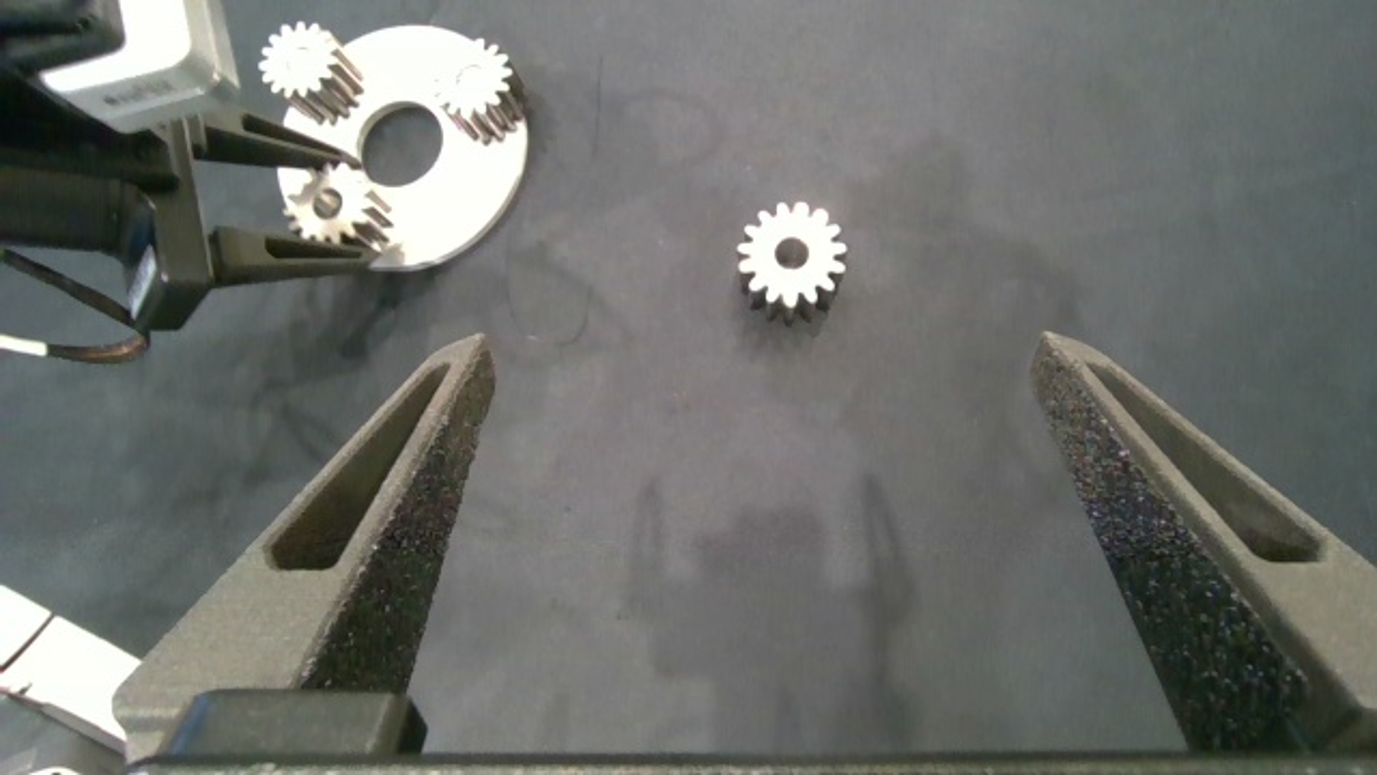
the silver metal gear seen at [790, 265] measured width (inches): 2
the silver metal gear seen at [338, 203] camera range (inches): 14
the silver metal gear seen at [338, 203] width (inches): 2
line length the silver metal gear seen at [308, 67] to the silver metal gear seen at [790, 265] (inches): 10
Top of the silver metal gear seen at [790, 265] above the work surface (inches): 1
